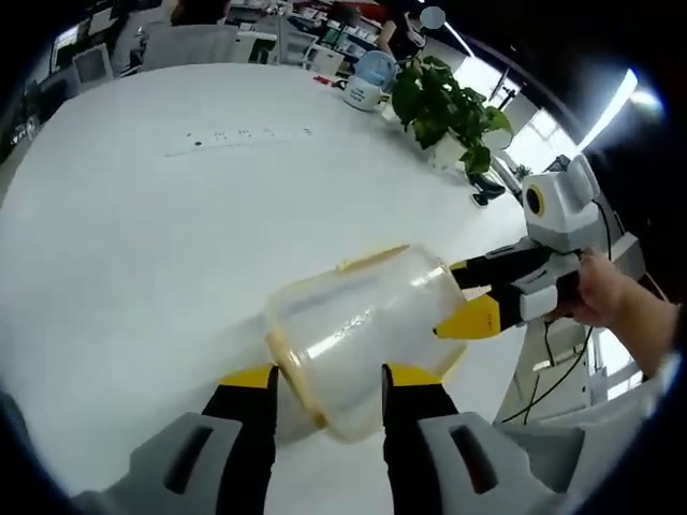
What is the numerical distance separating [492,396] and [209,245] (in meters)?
0.434

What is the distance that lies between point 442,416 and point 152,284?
22.4 cm

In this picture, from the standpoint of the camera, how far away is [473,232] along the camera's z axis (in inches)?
18.60

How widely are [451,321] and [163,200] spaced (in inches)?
12.04

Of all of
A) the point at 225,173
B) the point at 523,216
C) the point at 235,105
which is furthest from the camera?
the point at 523,216

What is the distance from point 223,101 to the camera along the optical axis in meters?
0.345

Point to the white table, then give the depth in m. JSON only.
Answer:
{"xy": [161, 216], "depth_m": 0.185}

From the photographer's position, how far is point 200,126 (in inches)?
10.96

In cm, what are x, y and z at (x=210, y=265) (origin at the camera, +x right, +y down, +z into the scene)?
(-11.9, 0.5, 18.9)

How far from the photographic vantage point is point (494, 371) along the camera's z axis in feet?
0.905

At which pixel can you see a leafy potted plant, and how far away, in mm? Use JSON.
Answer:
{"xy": [440, 102], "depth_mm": 408}

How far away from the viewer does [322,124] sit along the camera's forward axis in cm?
42.7

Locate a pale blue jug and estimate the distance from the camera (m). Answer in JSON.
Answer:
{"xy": [365, 81], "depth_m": 0.531}

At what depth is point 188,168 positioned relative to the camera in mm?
229

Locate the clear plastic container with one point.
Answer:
[354,334]

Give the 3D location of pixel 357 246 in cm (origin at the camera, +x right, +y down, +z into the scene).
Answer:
(2.3, -1.8, 27.9)

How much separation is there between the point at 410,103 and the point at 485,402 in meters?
0.673

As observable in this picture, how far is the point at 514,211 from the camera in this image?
35.84 inches

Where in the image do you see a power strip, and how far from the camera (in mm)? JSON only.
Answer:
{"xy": [236, 137], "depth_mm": 295}

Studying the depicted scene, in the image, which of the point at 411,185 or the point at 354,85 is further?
the point at 354,85

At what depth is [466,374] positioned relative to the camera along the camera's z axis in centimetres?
24.9

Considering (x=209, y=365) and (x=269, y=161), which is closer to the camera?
(x=209, y=365)
